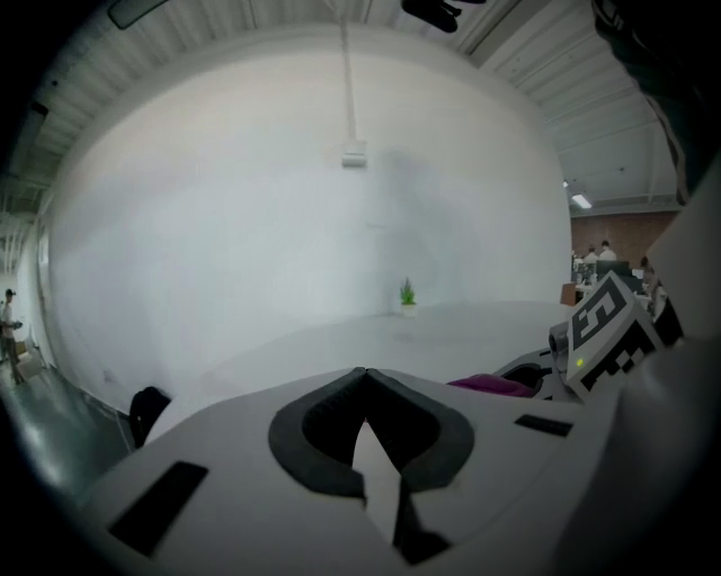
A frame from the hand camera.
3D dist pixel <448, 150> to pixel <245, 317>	1071 millimeters.
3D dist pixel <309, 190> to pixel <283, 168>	128 millimeters.
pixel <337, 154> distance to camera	512 millimeters.
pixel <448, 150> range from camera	590 millimeters.
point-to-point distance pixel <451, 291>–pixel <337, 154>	693 millimeters.
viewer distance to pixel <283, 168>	483 millimeters.
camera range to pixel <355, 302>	589 millimeters.
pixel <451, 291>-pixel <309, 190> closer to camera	Pixel <309, 190>.
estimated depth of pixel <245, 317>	516 millimeters.
